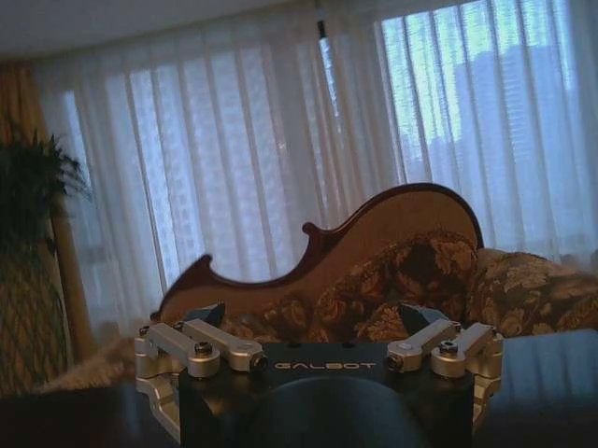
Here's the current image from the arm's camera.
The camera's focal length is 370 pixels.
Which is at a greater distance from the camera, the spot at pixel <185, 113> or the spot at pixel <516, 259>? -> The spot at pixel <185, 113>.
Say the depth of the spot at pixel <341, 155>. [centimetres] -> 232 centimetres.
does the spot at pixel <229, 117> sit closer to the lens than the spot at pixel <21, 242> does -> Nope.
Along the viewing direction, how far away is the spot at pixel <262, 237> in centimetres? -> 239 centimetres.
How much is the distance from the spot at pixel <21, 242> to the spot at pixel <341, 155> in centimetres? -> 181 centimetres.
Would you say the spot at pixel <217, 219> sits under 200 centimetres away from the camera? -> Nope.
